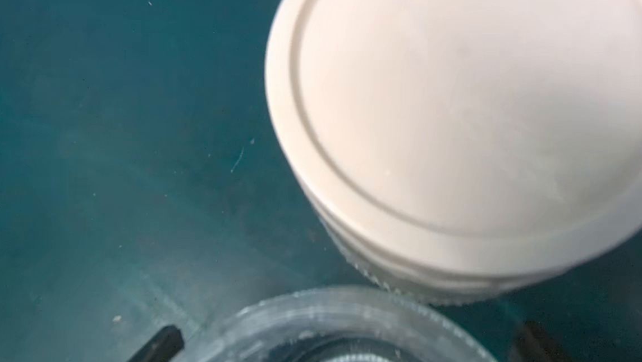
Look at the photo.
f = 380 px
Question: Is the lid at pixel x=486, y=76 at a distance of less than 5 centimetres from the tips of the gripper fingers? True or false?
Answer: False

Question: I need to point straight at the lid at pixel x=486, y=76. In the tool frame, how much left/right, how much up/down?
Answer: 2.9 centimetres to the right and 6.4 centimetres up

